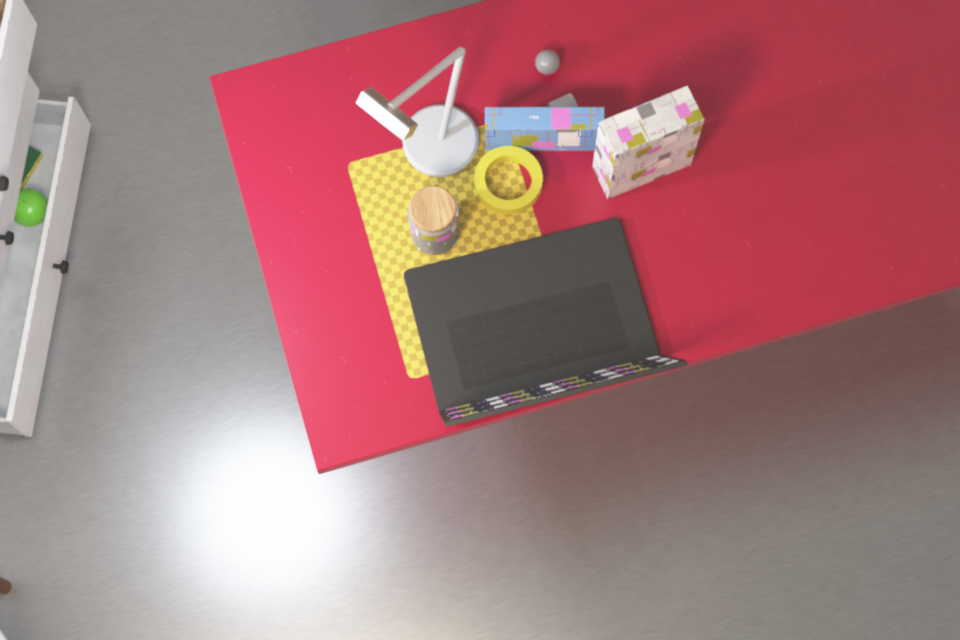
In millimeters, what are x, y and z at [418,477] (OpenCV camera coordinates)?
(-121, 310, 3369)

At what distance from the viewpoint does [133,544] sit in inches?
131.44

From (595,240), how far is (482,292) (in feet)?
0.649

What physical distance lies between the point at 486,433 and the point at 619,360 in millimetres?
784

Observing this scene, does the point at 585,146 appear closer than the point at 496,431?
Yes

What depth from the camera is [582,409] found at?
11.162ft

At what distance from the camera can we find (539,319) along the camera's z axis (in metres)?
2.671

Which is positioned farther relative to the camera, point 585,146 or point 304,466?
point 304,466

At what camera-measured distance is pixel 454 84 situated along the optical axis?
2607 millimetres

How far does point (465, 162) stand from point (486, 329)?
27.9 cm

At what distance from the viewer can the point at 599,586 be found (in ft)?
10.846

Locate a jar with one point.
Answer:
[434, 220]

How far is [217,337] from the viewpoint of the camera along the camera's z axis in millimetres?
3452

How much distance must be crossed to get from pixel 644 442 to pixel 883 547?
19.80 inches

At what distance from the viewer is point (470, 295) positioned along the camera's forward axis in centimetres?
268.4

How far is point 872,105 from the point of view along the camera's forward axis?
109.35 inches

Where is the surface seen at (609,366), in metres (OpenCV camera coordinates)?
(0.200, 0.072, 2.650)

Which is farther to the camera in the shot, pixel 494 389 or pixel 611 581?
pixel 611 581

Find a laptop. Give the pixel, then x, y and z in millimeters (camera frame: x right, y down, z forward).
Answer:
(533, 322), at (83, 4, 2670)
